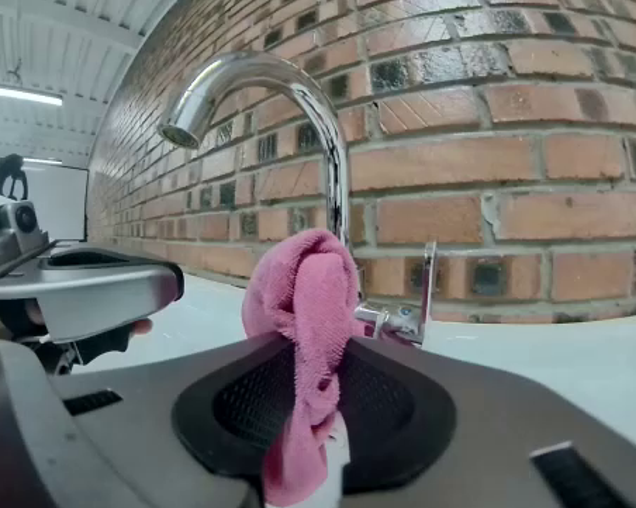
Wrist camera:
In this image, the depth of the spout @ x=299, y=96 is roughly 5.0 inches.
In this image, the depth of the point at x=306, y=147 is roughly 10.6 inches.
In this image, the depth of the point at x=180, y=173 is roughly 17.9 inches.
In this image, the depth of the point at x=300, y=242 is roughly 4.1 inches.
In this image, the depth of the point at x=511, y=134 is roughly 5.9 inches.
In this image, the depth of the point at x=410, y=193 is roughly 8.4 inches.
